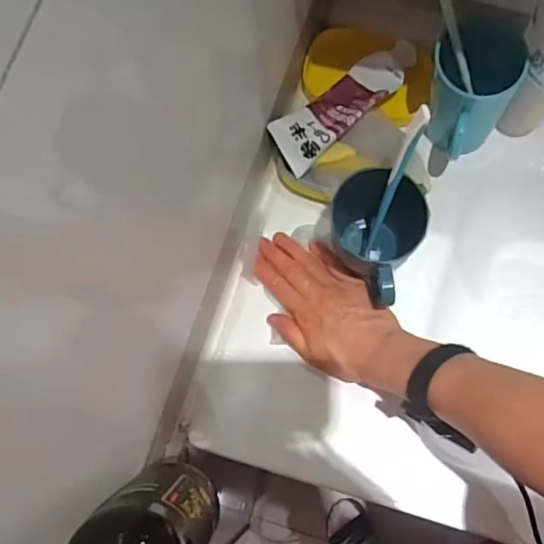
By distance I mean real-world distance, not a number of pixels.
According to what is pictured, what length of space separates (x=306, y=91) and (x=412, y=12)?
0.133 meters

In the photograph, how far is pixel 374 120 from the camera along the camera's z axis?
57.7 cm

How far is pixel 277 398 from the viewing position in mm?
538

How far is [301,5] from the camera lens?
557 mm

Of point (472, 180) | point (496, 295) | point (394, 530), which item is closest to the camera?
point (472, 180)

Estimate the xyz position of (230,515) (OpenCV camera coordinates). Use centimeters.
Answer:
(-9.7, 57.1, 124.4)

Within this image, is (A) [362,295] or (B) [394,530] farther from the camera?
(B) [394,530]

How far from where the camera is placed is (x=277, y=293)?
0.558 m

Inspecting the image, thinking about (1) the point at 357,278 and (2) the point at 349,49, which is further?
(2) the point at 349,49

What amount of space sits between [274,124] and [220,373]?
24.9 centimetres

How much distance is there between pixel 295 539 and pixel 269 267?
2.982 ft

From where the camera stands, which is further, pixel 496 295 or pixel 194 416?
pixel 496 295

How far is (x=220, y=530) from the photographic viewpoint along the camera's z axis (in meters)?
1.234

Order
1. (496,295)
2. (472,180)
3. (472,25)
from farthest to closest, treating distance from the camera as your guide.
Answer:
1. (496,295)
2. (472,180)
3. (472,25)

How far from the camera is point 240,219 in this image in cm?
54.9

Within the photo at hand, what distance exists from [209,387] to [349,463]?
15.7cm

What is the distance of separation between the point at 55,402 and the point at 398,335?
31.5 centimetres

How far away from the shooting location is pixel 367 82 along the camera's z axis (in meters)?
0.591

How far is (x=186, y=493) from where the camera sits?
0.384 meters

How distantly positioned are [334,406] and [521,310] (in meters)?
0.310

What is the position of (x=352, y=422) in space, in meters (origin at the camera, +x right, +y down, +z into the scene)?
(0.080, 0.149, 0.521)

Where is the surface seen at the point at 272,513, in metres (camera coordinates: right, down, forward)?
(0.001, 0.572, 1.249)

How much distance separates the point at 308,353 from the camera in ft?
1.708
